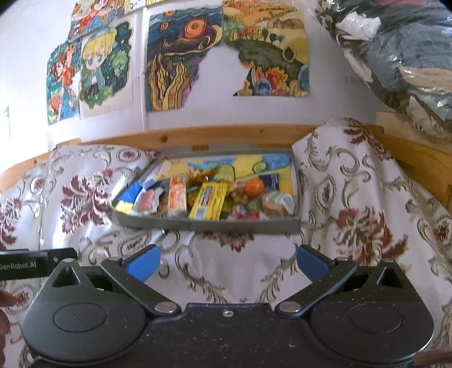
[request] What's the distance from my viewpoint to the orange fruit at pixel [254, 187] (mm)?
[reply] I'd estimate 375 mm.
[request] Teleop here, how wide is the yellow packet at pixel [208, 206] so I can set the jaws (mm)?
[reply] It measures about 51 mm.
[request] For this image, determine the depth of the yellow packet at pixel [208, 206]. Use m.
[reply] 0.363 m from the camera.
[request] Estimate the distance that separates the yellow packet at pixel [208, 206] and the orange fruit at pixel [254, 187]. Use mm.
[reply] approx 89 mm
